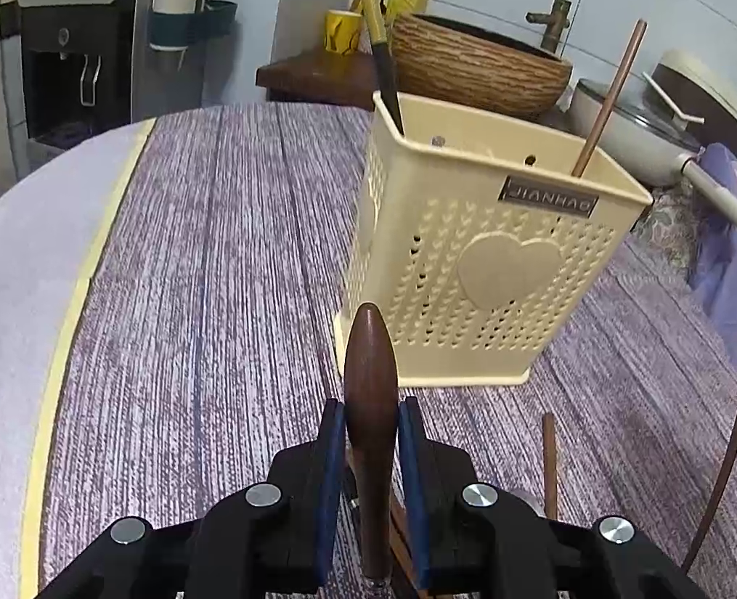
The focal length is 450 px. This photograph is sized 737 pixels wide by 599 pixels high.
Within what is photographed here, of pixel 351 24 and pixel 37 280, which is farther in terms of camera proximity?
pixel 351 24

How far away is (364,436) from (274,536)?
45 mm

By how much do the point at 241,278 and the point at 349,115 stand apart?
391 mm

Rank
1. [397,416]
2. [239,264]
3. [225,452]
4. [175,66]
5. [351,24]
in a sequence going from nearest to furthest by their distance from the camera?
[397,416] → [225,452] → [239,264] → [175,66] → [351,24]

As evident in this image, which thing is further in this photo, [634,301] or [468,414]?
[634,301]

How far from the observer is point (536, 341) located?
26.5cm

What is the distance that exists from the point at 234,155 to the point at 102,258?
0.206 metres

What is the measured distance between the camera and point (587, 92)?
689mm

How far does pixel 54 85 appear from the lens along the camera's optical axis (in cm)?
65.5

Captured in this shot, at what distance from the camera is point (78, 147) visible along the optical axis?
40.6 centimetres

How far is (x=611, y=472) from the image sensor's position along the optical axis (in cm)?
24.8

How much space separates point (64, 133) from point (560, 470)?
1.037 m

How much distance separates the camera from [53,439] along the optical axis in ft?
0.617

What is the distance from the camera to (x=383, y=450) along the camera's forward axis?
112 millimetres

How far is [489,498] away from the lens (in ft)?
0.239

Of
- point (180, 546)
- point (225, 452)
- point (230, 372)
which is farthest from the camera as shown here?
point (230, 372)

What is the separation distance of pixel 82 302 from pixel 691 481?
17.98 inches

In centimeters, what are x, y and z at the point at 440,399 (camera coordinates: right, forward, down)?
(4.5, 27.0, 6.2)

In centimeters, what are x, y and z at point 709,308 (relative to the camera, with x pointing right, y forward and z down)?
(62.0, 63.7, 1.8)

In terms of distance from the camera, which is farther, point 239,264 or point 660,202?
point 660,202

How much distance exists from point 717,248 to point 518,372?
647 millimetres

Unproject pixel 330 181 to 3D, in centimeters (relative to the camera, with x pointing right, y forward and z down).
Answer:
(-3.9, 44.1, -12.0)

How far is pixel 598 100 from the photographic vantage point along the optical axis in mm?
663
